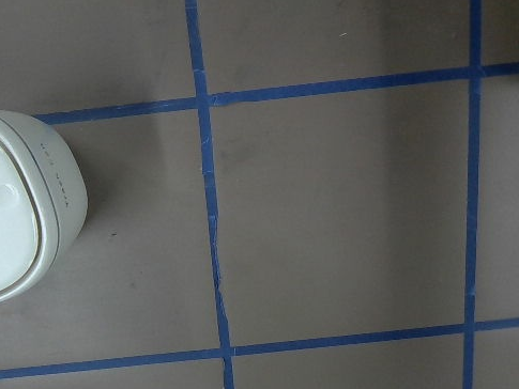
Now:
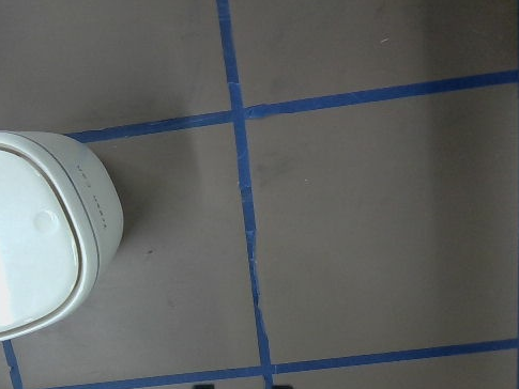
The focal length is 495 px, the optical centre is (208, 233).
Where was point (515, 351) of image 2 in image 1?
[462, 335]
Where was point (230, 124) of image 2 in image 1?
[195, 110]
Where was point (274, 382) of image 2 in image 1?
[233, 364]
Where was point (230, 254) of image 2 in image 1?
[193, 238]
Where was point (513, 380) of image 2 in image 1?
[460, 365]
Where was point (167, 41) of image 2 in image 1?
[134, 26]
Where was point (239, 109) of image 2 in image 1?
[203, 96]
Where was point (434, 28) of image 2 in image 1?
[391, 24]
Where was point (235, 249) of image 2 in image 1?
[198, 233]
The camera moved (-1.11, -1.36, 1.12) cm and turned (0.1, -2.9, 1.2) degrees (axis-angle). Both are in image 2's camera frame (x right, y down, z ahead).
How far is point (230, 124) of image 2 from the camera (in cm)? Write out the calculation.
Same point in image 1: (195, 110)
Lens distortion: small
With the camera's turn undone = (195, 110) rotated by (-0.1, 2.9, -1.2) degrees = (217, 111)
Disparity in x = 217 - 230 = -13 px
Pixels from centre = 217 - 208 = 9 px
Depth = (focal length * move right - pixels from centre * move ahead) / disparity = (495 * (-1.11) - 9 * 1.12) / (-13) = (-549.45 - 10.08) / (-13) = -559.53 / (-13) = 43.0 cm
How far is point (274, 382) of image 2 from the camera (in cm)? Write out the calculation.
Same point in image 1: (233, 364)
Lens distortion: small
With the camera's turn undone = (233, 364) rotated by (-0.1, 2.9, -1.2) degrees = (261, 365)
Disparity in y = 365 - 382 = -17 px
Pixels from centre = 365 - 233 = 132 px
Depth = (focal length * move down - pixels from centre * move ahead) / disparity = (495 * (-1.36) - 132 * 1.12) / (-17) = (-673.2 - 147.84) / (-17) = -821.04 / (-17) = 48.3 cm
